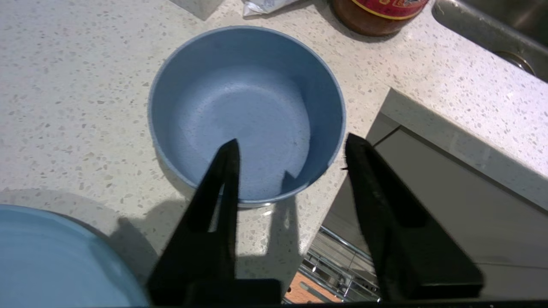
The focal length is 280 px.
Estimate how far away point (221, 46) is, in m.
0.20
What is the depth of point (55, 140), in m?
0.20
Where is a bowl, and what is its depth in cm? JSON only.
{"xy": [246, 111], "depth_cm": 21.8}
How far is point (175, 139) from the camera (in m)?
0.19
